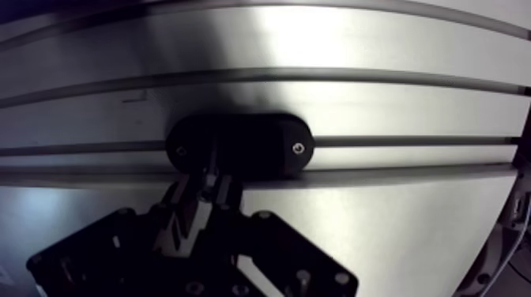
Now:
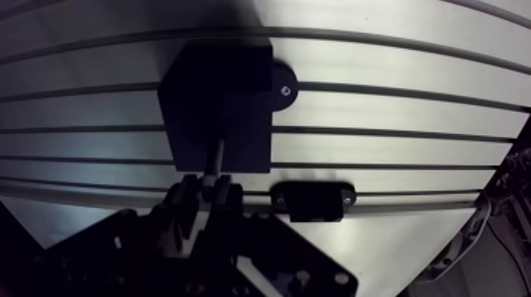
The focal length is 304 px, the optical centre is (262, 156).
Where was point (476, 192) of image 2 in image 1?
[511, 144]
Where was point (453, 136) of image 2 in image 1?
[452, 17]
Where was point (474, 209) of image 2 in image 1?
[514, 175]
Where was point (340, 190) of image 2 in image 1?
[281, 124]
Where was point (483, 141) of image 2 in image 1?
[501, 34]
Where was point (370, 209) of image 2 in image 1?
[348, 176]
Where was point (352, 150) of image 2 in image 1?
[285, 37]
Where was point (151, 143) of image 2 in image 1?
[18, 66]
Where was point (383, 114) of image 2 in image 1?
out of view
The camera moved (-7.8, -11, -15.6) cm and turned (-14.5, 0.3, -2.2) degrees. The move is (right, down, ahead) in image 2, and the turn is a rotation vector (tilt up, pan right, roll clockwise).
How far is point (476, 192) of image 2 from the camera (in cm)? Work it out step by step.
Same point in image 1: (511, 144)
Lens distortion: too large to triangulate
Estimated depth ≈ 36.4 cm
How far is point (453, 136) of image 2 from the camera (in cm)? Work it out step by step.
Same point in image 1: (452, 17)
Lens distortion: too large to triangulate
Estimated depth ≈ 29.4 cm
